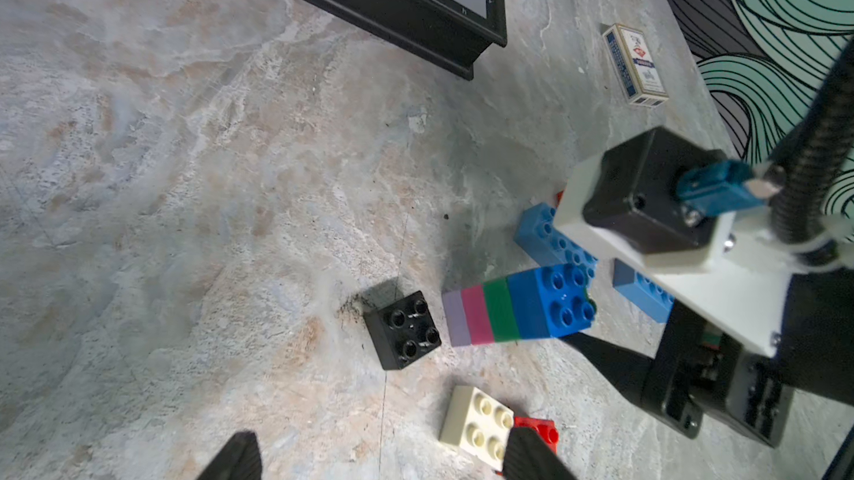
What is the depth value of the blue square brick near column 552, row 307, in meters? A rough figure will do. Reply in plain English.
In camera coordinates, the blue square brick near column 552, row 307 has a depth of 0.20 m.
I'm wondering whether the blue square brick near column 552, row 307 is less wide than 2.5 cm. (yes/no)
no
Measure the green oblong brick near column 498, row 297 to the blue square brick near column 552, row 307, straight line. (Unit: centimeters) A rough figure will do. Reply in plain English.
The real-world distance between the green oblong brick near column 498, row 297 and the blue square brick near column 552, row 307 is approximately 3 cm.
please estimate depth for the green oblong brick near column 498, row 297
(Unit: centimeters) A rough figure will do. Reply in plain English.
Relative to the camera, the green oblong brick near column 498, row 297 sits at a depth of 21 cm.
